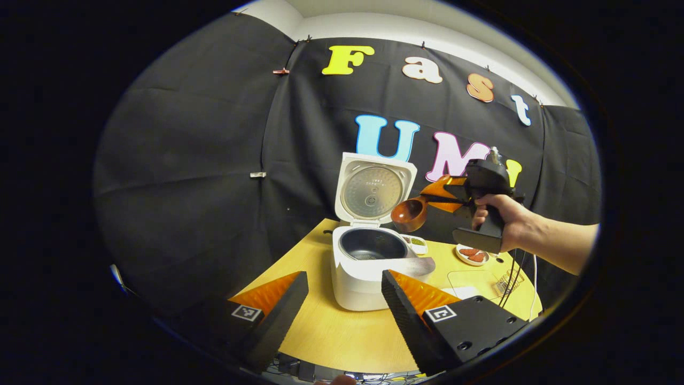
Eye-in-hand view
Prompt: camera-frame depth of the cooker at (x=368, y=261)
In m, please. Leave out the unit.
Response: 0.334

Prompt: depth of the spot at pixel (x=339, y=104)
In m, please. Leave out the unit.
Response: 0.790

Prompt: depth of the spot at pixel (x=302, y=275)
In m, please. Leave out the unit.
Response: 0.135

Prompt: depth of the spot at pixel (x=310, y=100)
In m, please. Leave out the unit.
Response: 0.797

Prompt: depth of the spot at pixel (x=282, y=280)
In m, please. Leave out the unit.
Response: 0.119

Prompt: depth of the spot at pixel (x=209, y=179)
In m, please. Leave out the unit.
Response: 0.574

